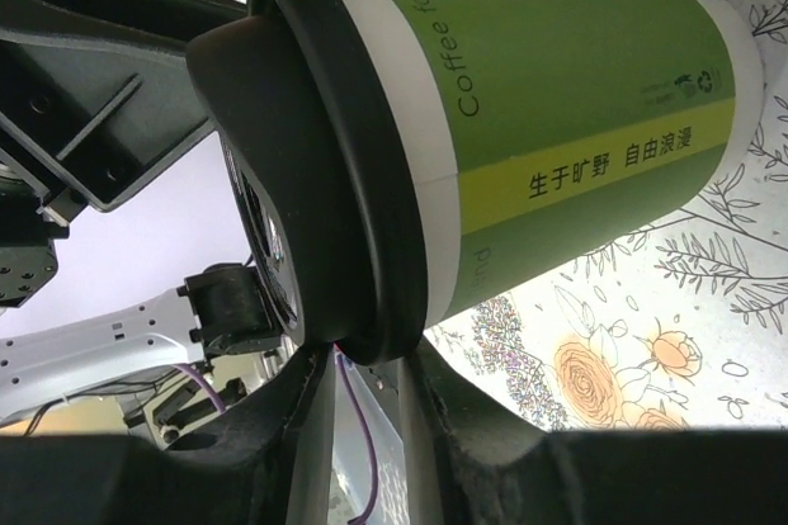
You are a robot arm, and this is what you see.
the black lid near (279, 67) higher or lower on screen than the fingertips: Higher.
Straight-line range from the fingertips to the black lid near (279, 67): 8.0 cm.
